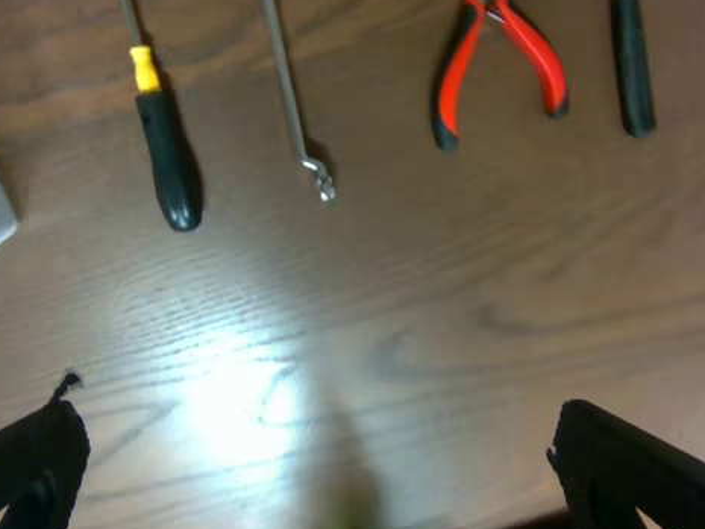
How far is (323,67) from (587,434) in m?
0.238

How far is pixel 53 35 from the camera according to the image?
244 millimetres

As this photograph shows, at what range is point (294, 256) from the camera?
0.303 metres

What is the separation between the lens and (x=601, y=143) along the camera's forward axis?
1.035 ft

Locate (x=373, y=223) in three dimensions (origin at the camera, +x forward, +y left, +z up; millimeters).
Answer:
(305, -12, 25)

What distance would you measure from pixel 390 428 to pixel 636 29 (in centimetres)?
29.0

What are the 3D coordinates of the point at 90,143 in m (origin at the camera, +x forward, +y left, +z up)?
(0.262, 0.146, 0.068)

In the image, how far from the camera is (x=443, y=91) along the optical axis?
0.907 ft

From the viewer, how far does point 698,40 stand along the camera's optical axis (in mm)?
307

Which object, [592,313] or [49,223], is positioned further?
[592,313]

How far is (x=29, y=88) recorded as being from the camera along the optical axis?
249mm

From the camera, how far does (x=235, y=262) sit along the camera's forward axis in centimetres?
29.7

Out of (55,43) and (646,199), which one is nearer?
(55,43)

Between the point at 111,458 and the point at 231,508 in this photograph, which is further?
the point at 231,508

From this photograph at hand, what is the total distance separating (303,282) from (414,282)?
2.82 inches

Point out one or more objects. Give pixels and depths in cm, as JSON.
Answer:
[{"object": "black-and-yellow screwdriver", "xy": [166, 137], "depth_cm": 25.3}, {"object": "metal wrench", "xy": [288, 85], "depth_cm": 27.1}]

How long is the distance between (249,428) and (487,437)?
174 mm

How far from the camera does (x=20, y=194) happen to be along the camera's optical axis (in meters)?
0.263
